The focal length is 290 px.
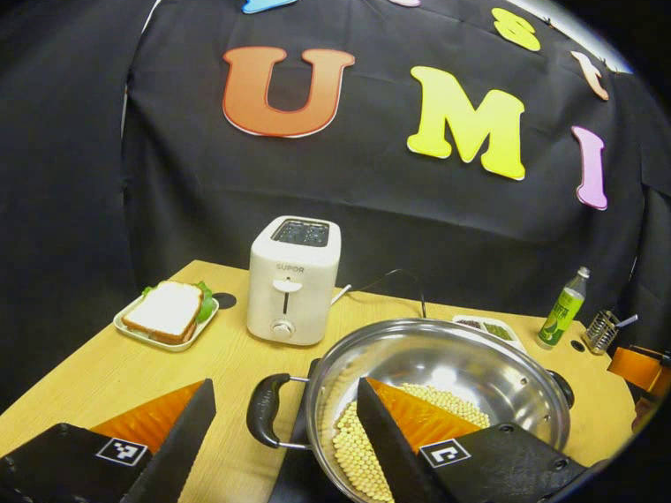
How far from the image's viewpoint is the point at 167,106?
497 mm

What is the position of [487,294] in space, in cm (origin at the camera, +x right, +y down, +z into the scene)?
(43.2, 12.7, 70.4)

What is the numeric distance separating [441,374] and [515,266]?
559 mm

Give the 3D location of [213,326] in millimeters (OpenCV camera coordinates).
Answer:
(-177, 126, 372)

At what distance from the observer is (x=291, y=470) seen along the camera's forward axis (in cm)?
16.0

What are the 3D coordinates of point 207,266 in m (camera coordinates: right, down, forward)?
(-0.281, 0.037, 0.574)

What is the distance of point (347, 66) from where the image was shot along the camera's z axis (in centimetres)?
54.2

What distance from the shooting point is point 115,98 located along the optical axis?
0.402 metres

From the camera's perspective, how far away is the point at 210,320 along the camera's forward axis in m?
0.386

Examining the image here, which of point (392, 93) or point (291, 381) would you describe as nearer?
point (291, 381)

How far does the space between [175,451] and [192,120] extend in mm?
687

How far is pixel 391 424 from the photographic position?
0.093m

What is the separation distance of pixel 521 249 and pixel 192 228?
0.870 meters

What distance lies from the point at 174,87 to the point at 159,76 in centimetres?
6.7

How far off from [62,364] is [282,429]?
28.9 cm

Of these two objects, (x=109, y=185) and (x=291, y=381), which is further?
(x=109, y=185)

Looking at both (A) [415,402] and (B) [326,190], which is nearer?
(A) [415,402]

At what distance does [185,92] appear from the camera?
1.640 feet

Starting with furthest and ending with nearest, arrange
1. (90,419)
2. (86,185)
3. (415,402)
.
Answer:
1. (86,185)
2. (90,419)
3. (415,402)

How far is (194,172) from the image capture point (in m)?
0.564

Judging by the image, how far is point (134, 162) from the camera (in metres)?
0.506

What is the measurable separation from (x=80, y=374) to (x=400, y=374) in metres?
0.379

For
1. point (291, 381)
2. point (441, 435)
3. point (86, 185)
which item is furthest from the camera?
point (86, 185)
